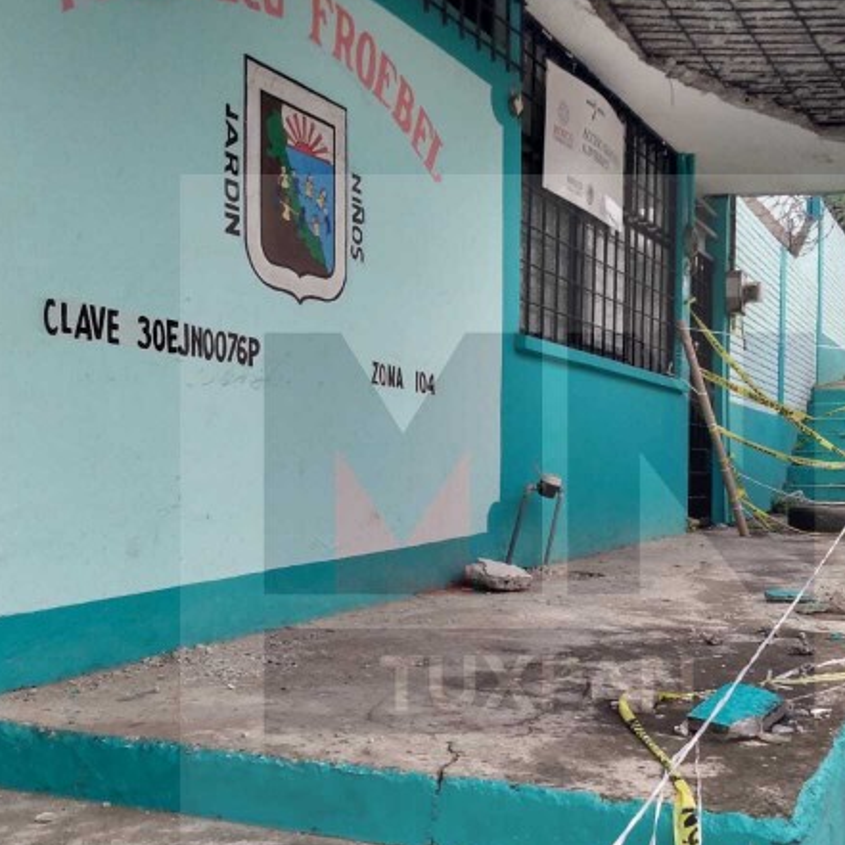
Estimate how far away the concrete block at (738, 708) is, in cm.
306.6
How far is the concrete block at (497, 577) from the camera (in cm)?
584.0
